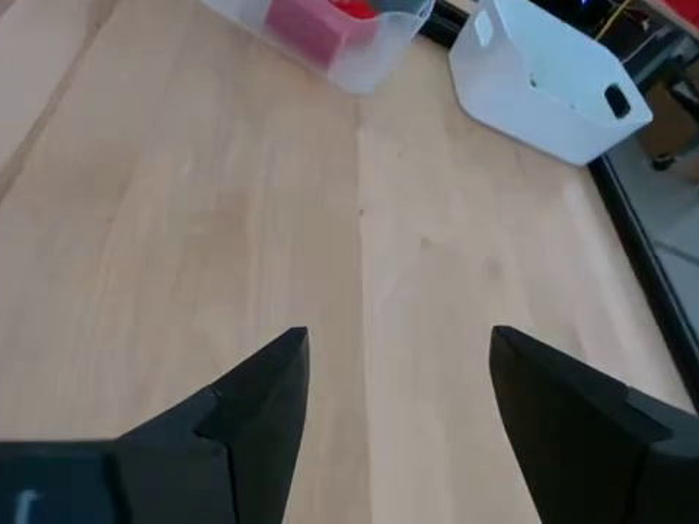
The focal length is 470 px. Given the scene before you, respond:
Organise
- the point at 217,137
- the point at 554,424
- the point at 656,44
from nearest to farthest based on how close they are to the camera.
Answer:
the point at 554,424 → the point at 217,137 → the point at 656,44

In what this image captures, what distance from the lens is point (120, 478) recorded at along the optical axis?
0.121 feet

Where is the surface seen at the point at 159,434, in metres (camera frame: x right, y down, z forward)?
(-0.024, 0.022, 0.060)

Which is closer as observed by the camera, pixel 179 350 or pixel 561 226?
pixel 179 350

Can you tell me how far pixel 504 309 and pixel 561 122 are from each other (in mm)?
232

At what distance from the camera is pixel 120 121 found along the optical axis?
0.856ft

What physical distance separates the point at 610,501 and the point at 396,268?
0.23m

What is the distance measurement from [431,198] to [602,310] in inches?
6.62

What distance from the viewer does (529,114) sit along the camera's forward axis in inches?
17.49

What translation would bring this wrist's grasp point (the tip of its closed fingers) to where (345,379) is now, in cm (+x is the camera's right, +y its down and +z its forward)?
(-1.3, 3.9, 12.7)

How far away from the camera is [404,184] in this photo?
348mm

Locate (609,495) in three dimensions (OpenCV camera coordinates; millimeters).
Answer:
(36, 32, 64)

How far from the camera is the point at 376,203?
32.2 centimetres

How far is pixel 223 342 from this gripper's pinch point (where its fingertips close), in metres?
0.13

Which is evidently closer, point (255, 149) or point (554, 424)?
point (554, 424)

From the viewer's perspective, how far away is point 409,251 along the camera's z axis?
12.22 inches

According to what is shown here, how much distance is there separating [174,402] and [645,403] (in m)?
0.17

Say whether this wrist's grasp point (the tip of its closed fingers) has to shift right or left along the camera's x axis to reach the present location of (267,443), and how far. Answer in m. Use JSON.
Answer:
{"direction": "left", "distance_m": 0.024}

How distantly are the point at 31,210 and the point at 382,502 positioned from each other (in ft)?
0.67

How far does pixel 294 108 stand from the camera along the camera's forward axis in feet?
1.11

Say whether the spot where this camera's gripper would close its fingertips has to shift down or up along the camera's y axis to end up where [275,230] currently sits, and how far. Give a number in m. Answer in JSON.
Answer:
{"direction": "up", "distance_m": 0.037}

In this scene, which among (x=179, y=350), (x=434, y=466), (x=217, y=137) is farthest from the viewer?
(x=217, y=137)

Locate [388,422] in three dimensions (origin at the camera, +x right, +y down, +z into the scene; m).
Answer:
(0.019, 0.080, 0.233)

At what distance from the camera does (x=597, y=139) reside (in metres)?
0.47

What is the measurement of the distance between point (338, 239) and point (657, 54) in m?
2.96

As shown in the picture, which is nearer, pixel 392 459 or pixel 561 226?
pixel 392 459

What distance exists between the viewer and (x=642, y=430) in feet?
0.20
